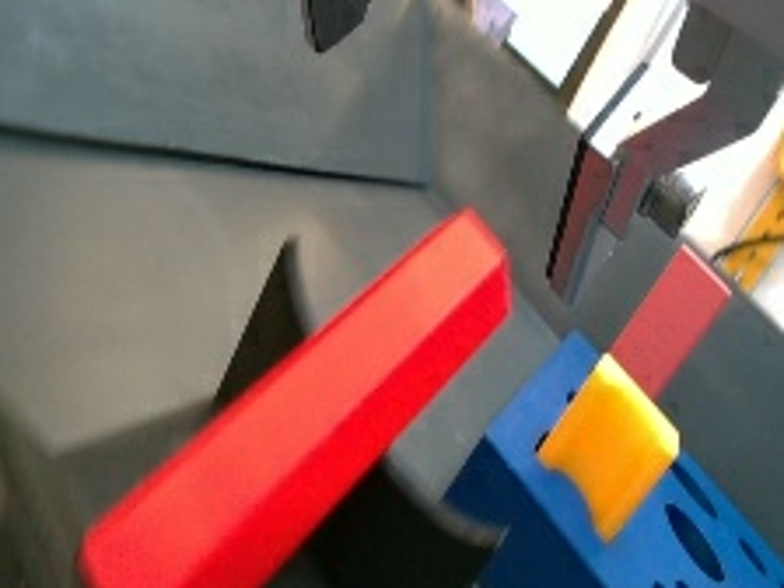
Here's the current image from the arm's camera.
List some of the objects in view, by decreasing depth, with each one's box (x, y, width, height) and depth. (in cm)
1. red rectangular block: [609, 245, 123, 154]; 38.3 cm
2. yellow plastic block: [539, 354, 140, 188]; 28.3 cm

